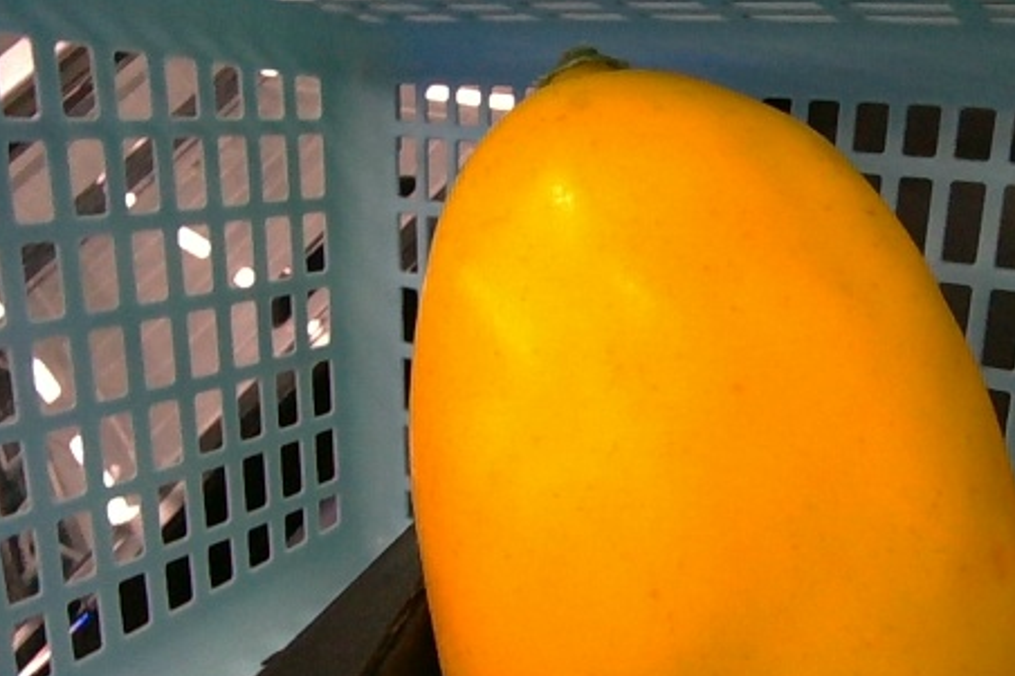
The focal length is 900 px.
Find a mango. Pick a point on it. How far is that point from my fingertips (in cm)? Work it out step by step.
Where the fingertips would meet: pixel (709, 512), depth: about 10.0 cm
Mango: pixel (728, 506), depth: about 6.5 cm
Ahead = object depth - fingertip depth = 6.5 - 10.0 = -3.5 cm
Right of the fingertips: about -0.1 cm
Down from the fingertips: about -0.8 cm
Total distance = sqrt(ahead^2 + right^2 + down^2) = sqrt((-3.5)^2 + (-0.1)^2 + (-0.8)^2) = 3.6 cm
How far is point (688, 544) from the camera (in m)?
0.065
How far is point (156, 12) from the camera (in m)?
0.233
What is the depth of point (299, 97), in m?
0.298
